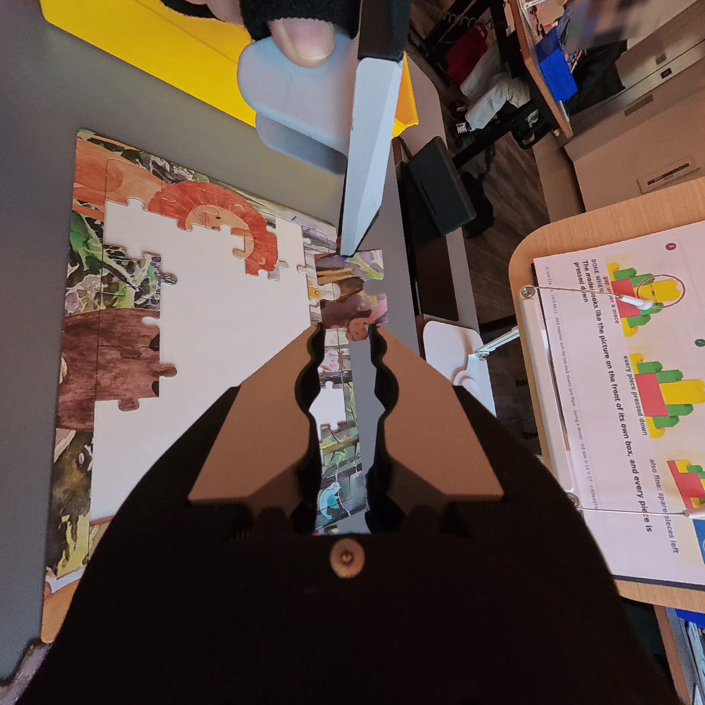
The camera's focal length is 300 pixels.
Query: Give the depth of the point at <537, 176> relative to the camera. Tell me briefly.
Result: The point at <537, 176> sits about 4215 millimetres away.
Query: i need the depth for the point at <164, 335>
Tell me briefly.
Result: About 206 millimetres from the camera.
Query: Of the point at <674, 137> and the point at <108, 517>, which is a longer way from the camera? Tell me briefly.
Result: The point at <674, 137>, by depth.
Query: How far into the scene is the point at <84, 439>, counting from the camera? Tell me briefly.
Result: It's 169 millimetres away.
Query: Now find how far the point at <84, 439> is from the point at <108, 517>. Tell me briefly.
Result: It comes to 47 millimetres.
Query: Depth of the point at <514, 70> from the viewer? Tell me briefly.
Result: It's about 1662 millimetres away.
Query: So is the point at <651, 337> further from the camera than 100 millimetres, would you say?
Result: Yes
